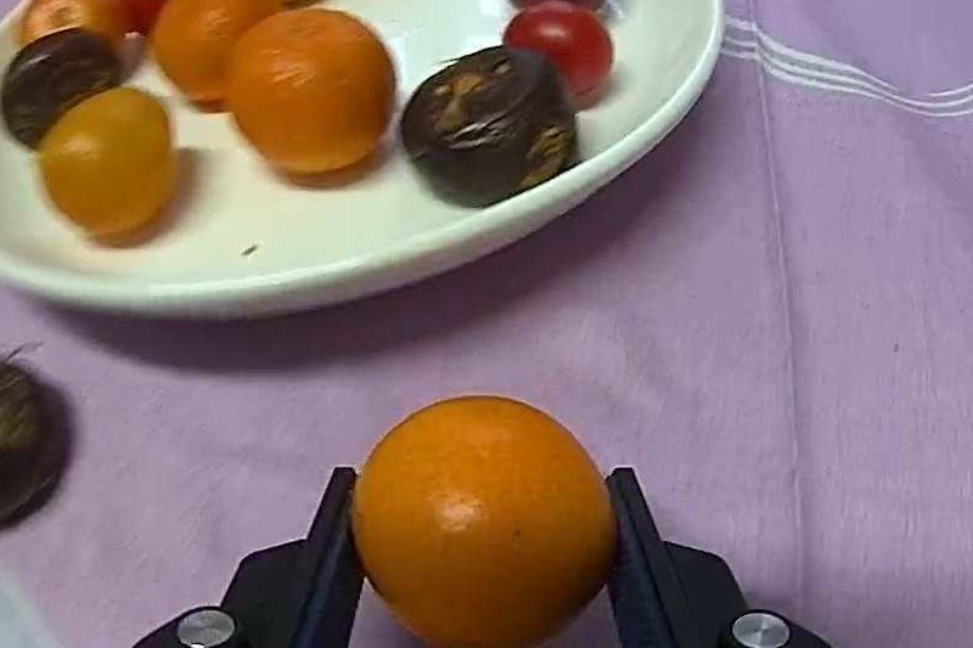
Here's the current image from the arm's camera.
> The orange fruit at pixel (484,527) and the red tomato at pixel (566,33): which is further from the camera?
red tomato
> Jaw opening for the orange fruit at pixel (484,527) (centimetres)? A rough figure will do. Leave out the unit.
3
> Tell me the distance between the white oval plate at pixel (248,242) and the red tomato at pixel (566,33). I need it in centimetres. A rough figure will do. Leave out the unit.
10
> Not the pixel distance, the real one: how far is the orange fruit at pixel (484,527) from the large orange at pixel (193,33) (centimetres)? A rough figure will do. Leave out the unit.
18
